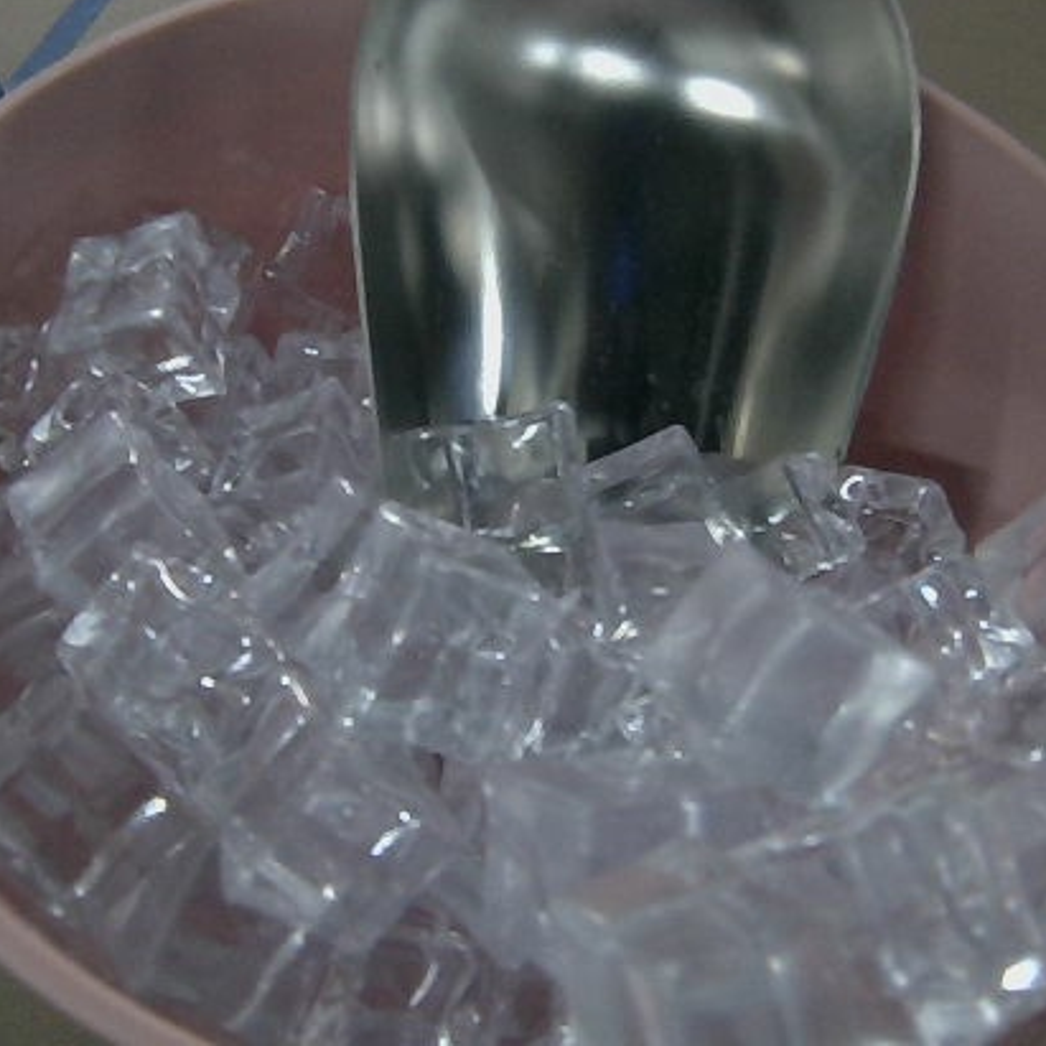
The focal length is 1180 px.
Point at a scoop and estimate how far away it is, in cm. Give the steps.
Location: (637, 80)
Opposite edges: (355, 130), (917, 148)
Apparent size = sqrt((917 - 355)^2 + (148 - 130)^2) = 562 px
True size ≈ 9.8 cm
Distance from the camera = focal length * true size / apparent size = 1180 * 9.8 / 562 = 20.6 cm
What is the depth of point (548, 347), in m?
0.208
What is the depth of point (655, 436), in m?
0.209
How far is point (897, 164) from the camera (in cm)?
20.7
